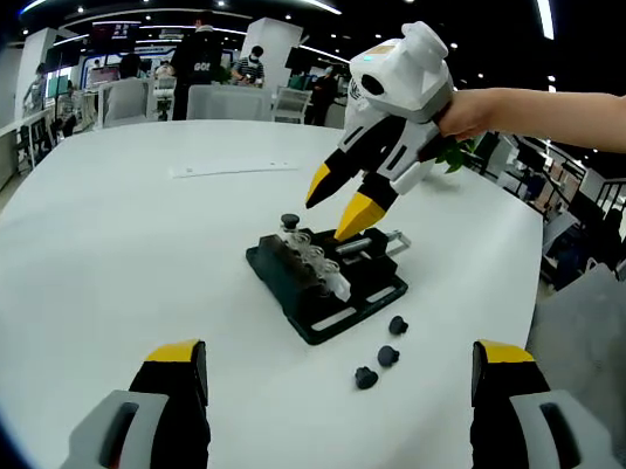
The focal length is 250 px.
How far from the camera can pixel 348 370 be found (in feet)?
0.60

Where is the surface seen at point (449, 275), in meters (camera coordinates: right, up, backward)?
(0.208, -0.063, -0.333)

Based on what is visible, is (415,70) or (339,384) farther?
(339,384)

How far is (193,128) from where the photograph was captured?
2.552 feet

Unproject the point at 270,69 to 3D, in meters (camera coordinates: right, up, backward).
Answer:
(-0.967, 3.465, -4.329)

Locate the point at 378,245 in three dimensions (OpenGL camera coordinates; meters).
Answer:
(0.079, -0.013, -0.293)

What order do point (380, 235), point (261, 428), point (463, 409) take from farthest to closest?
point (380, 235) → point (463, 409) → point (261, 428)

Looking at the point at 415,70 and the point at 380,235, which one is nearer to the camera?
the point at 415,70

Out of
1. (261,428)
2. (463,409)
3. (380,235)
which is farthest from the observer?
(380,235)

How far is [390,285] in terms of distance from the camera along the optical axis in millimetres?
285

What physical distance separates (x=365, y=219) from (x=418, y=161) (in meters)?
0.07

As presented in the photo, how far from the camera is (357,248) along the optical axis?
27.7 centimetres

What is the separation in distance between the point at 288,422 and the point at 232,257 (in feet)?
0.61

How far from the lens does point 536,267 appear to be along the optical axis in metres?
0.45

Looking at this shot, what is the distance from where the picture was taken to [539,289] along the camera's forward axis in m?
1.72

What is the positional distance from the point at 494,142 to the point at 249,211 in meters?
2.07

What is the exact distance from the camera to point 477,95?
0.17 metres

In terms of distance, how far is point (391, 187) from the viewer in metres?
0.20

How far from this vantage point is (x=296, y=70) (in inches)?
134.79

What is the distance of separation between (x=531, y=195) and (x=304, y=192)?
518.2cm

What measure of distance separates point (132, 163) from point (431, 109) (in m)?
0.58

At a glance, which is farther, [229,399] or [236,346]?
[236,346]

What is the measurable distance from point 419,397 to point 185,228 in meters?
0.33
